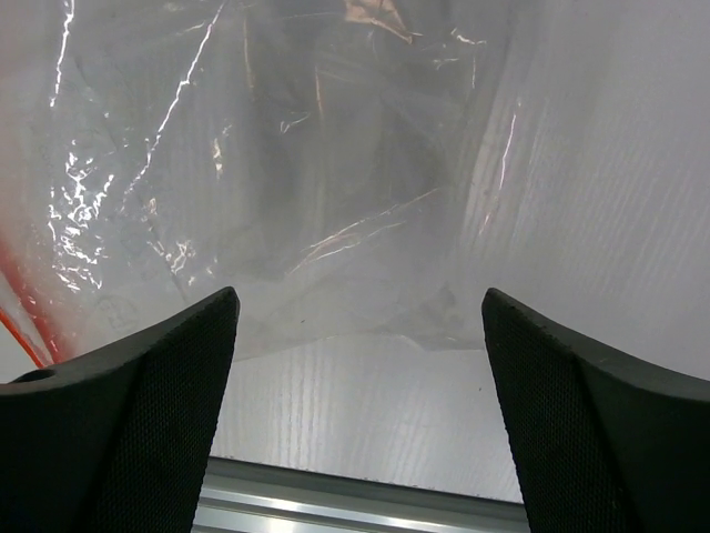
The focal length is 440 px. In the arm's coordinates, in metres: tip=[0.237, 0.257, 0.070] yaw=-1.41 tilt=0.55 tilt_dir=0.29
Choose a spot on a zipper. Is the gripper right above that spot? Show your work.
Zipper: pixel (22, 317)
Spot straight below the gripper: (368, 258)
Gap right in the image ≈ -0.189 m
Gap up in the image ≈ -0.035 m
Image right, in the arm's axes = (cos(yaw), sin(yaw)) = (cos(-1.41), sin(-1.41)) = (0.160, -0.987)
Image up, in the arm's axes = (-sin(yaw), cos(yaw)) = (0.987, 0.160)
Move = gap right · image right + gap up · image up = -0.189 · (0.160, -0.987) + (-0.035) · (0.987, 0.160) = (-0.065, 0.181) m
Target = tip + move = (0.237, 0.257) + (-0.065, 0.181) = (0.172, 0.438) m
Length of the move = √((-0.065)² + 0.181²) = 0.192 m
Lined up (within 0.02 m)? 0.192 ≥ 0.02, so no
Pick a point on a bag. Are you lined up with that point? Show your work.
Bag: pixel (288, 167)
Spot straight below the gripper: (368, 258)
Gap right in the image ≈ -0.036 m
Gap up in the image ≈ 0.044 m
Image right, in the arm's axes = (cos(yaw), sin(yaw)) = (cos(-1.41), sin(-1.41)) = (0.160, -0.987)
Image up, in the arm's axes = (-sin(yaw), cos(yaw)) = (0.987, 0.160)
Move = gap right · image right + gap up · image up = -0.036 · (0.160, -0.987) + 0.044 · (0.987, 0.160) = (0.038, 0.043) m
Target = tip + move = (0.237, 0.257) + (0.038, 0.043) = (0.275, 0.300) m
Length of the move = √(0.038² + 0.043²) = 0.057 m
Lined up (within 0.02 m)? 0.057 ≥ 0.02, so no
